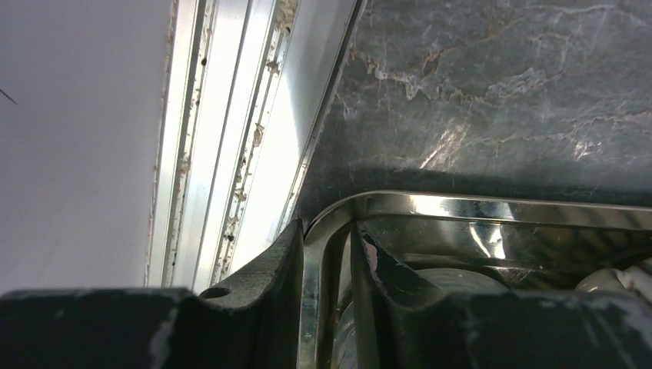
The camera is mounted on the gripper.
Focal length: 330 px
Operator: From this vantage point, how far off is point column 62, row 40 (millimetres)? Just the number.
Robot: 101
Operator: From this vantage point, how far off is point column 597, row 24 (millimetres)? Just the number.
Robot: 114
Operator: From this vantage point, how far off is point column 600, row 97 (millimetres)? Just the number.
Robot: 126
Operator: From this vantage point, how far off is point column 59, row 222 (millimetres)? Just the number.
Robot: 125
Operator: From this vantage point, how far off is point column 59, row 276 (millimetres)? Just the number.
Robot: 137
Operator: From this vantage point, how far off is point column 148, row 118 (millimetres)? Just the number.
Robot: 173
